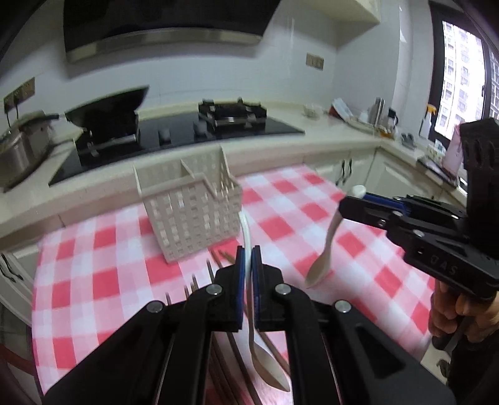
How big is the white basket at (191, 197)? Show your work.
Actual span ~ 15.0 cm
Edges: (177, 159), (211, 244)
Apparent span = sqrt((211 - 177)**2 + (244 - 159)**2) = 92 px
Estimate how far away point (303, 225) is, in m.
0.39
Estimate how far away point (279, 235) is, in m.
0.36
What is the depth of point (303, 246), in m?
0.34
